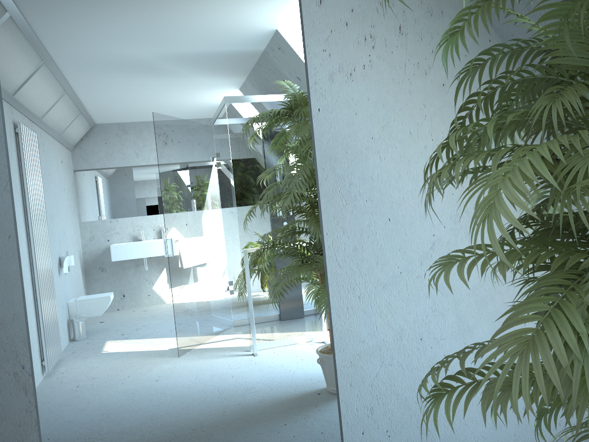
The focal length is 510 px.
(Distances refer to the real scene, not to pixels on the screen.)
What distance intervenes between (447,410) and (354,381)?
941mm

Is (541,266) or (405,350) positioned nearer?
(541,266)

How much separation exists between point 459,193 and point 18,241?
1.72m

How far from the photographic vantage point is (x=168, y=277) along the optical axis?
1.89m

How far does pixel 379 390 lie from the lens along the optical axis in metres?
2.09

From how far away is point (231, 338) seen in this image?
6.39ft

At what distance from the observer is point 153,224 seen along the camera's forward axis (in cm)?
187

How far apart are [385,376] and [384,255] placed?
0.50 meters

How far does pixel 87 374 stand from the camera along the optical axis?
5.96 ft

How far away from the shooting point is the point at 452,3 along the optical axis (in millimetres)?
2167

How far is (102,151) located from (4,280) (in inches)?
21.5

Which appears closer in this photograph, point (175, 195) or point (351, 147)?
point (175, 195)

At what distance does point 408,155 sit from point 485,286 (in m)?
0.67

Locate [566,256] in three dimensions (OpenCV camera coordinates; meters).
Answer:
(0.54, 0.07, 1.01)

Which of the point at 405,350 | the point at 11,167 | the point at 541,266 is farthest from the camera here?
the point at 405,350

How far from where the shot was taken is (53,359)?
1.79 metres

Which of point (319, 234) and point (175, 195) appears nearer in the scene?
point (175, 195)

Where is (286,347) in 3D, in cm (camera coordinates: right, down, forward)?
(-3, 50, 200)

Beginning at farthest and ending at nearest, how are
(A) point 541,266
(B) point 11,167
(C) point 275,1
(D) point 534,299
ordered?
(C) point 275,1 > (B) point 11,167 > (A) point 541,266 > (D) point 534,299

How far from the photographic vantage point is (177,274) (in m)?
1.89

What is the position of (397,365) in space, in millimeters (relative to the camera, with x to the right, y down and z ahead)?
(427, 596, 2108)

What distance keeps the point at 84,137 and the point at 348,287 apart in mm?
1139

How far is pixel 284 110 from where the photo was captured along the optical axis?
200 cm
